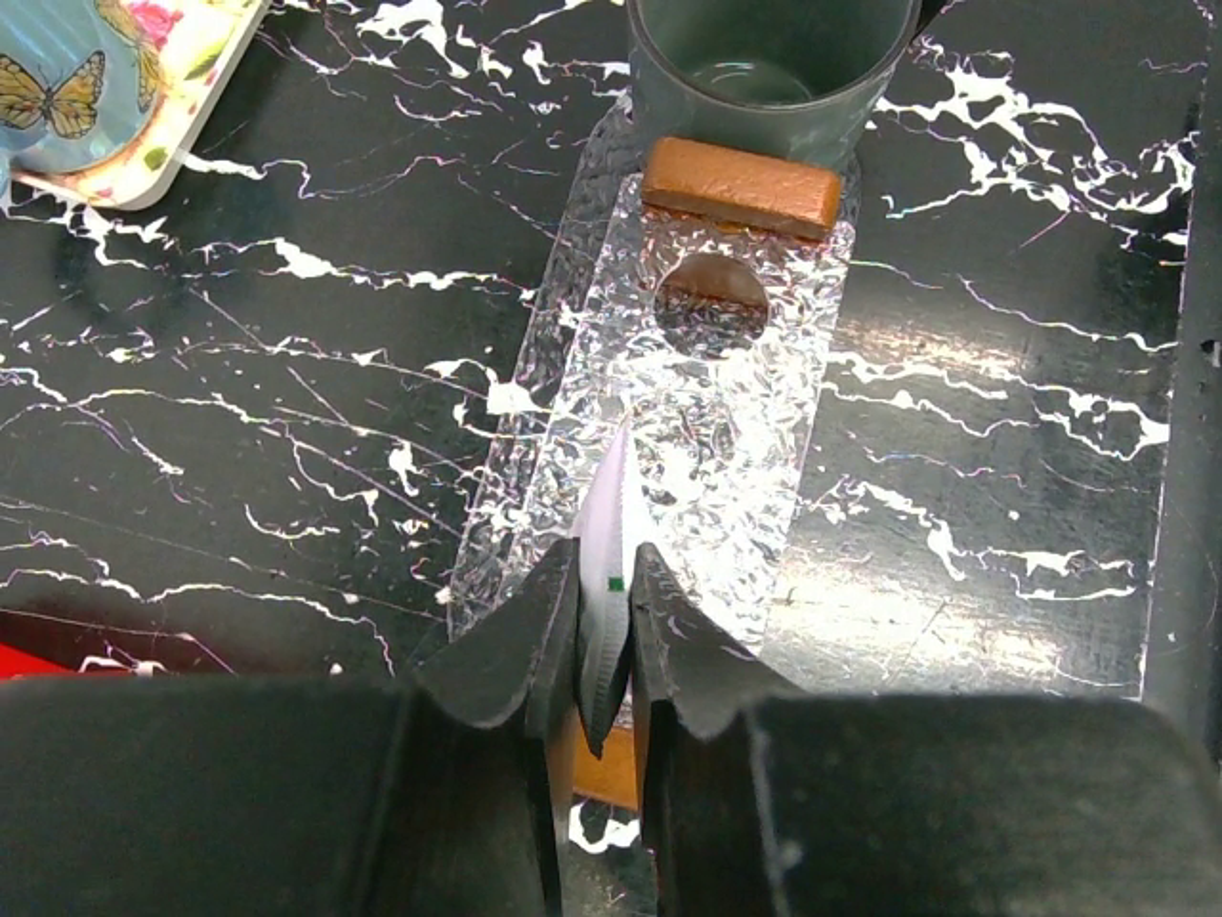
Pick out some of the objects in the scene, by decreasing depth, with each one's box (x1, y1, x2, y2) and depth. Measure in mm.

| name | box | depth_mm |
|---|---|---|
| floral tray | [13, 0, 271, 210] | 335 |
| green glass cup | [626, 0, 943, 170] | 306 |
| blue butterfly cup | [0, 0, 160, 195] | 286 |
| red object | [0, 644, 74, 680] | 263 |
| brown wooden block | [642, 138, 840, 241] | 224 |

